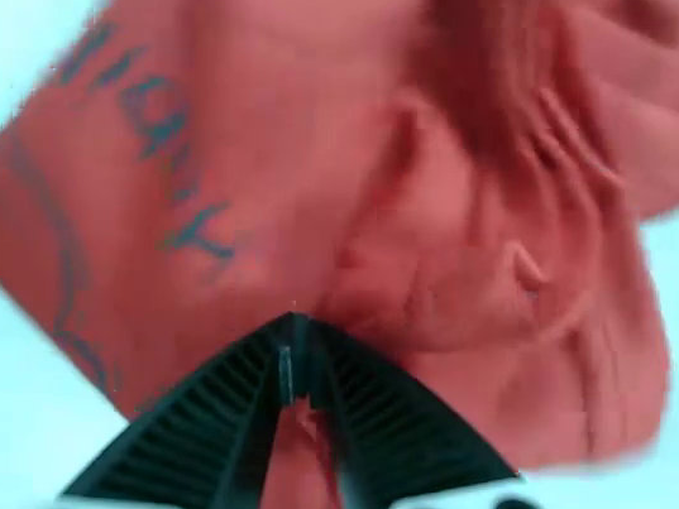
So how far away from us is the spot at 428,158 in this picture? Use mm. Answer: 131 millimetres
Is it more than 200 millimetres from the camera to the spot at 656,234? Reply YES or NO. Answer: NO
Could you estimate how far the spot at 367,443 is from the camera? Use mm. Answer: 94 millimetres
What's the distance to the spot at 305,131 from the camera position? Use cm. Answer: 12.7 centimetres
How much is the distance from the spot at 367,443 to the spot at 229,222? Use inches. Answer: 2.4 inches
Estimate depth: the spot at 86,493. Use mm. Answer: 80 millimetres
